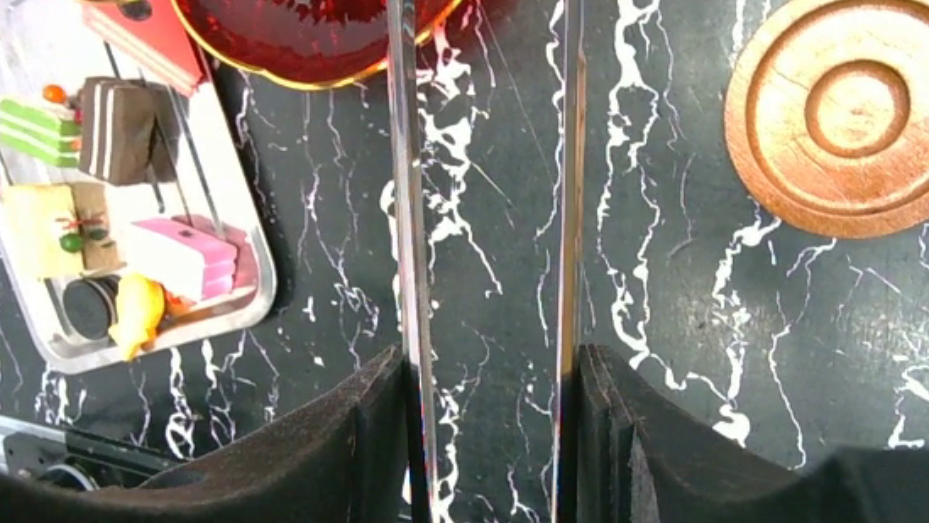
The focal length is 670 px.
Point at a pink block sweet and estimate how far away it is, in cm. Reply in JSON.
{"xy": [170, 253], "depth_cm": 41.8}
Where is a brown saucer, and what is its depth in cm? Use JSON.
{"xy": [870, 95], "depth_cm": 28.0}
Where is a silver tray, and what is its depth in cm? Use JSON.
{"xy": [43, 44], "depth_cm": 46.3}
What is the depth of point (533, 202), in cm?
35.2
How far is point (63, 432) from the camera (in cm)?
54.7
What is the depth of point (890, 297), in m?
0.298
